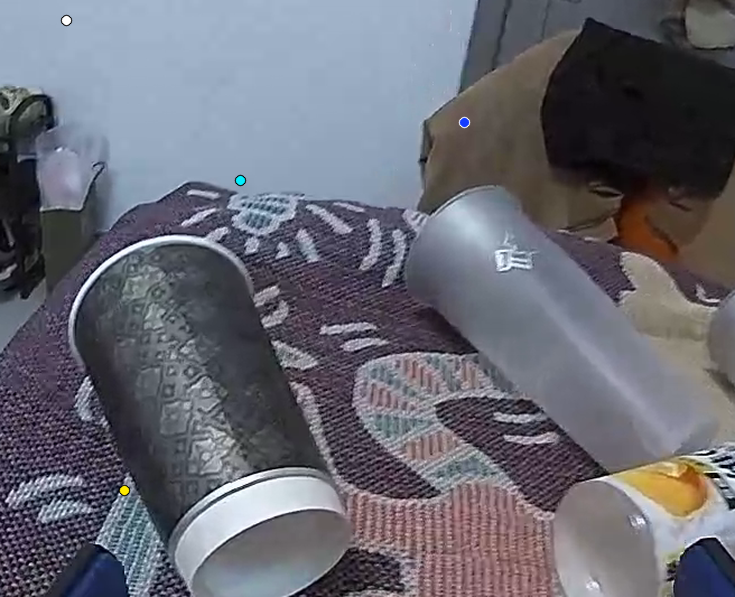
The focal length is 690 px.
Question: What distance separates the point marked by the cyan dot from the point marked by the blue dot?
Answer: roughly 0.904 meters

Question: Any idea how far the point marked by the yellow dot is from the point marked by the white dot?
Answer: About 1.644 meters.

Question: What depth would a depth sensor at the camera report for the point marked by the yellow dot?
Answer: Depth: 0.269 meters.

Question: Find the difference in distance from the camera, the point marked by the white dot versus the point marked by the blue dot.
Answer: The point marked by the white dot is farther by 0.551 meters.

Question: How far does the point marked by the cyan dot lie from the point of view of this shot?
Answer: The depth is 1.761 meters.

